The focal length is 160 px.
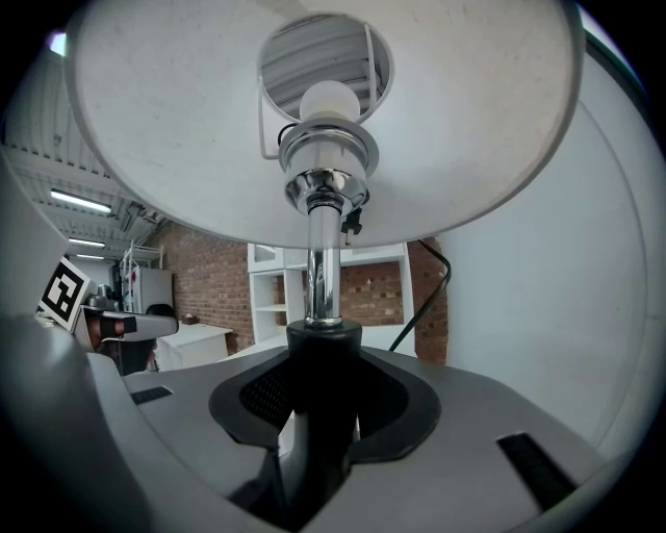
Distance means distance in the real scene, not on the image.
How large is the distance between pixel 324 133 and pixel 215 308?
1.984 meters

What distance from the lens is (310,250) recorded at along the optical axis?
82 millimetres

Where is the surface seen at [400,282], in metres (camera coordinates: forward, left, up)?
(1.018, -0.457, -0.113)

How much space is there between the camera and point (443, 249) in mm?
927

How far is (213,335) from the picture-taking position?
45.16 inches

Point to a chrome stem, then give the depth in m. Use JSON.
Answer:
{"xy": [322, 280], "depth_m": 0.078}

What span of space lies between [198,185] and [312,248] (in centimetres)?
11.3

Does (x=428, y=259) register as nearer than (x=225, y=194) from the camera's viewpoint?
No

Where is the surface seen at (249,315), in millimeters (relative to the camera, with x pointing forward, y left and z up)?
(1323, 776, -463)

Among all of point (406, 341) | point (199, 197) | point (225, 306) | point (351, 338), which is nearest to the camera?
point (351, 338)

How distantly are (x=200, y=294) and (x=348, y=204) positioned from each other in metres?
2.261

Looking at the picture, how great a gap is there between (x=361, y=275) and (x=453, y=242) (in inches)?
24.58

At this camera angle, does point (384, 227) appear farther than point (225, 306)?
No

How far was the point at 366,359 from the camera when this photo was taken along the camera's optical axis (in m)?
0.076

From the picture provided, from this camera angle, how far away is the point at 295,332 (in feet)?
0.249

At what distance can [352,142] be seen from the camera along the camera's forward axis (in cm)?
8.0

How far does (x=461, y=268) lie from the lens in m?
0.720

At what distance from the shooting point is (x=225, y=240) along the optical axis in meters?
1.507
